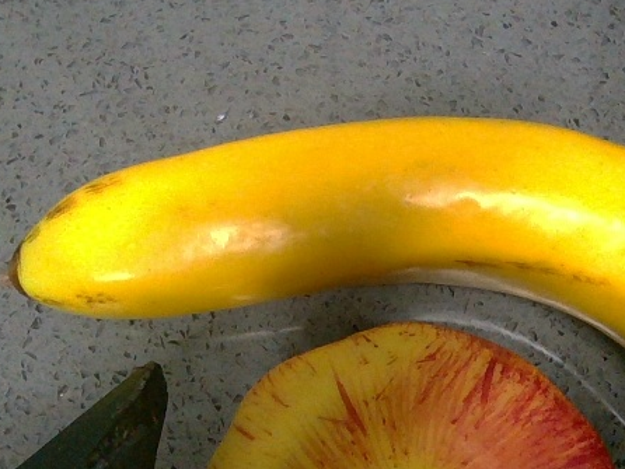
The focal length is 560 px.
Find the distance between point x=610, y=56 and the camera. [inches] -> Its depth is about 6.6in.
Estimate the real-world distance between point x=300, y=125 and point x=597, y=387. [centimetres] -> Best guess: 10.6cm.
